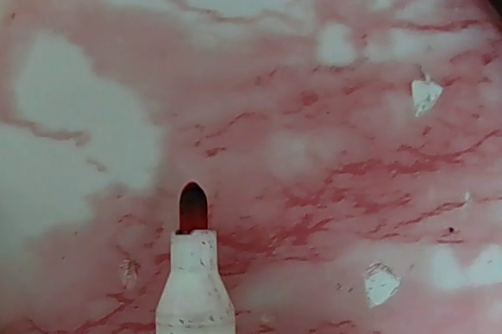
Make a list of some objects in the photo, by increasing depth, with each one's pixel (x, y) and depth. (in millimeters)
1. white paint chip: [381, 283]; 102 mm
2. white paint chip: [425, 92]; 105 mm

